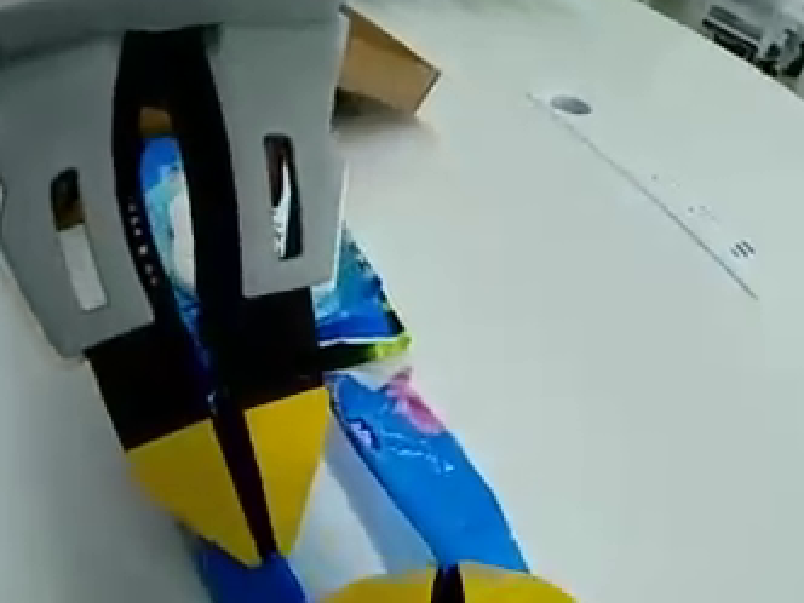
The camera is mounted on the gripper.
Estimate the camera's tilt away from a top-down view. 42°
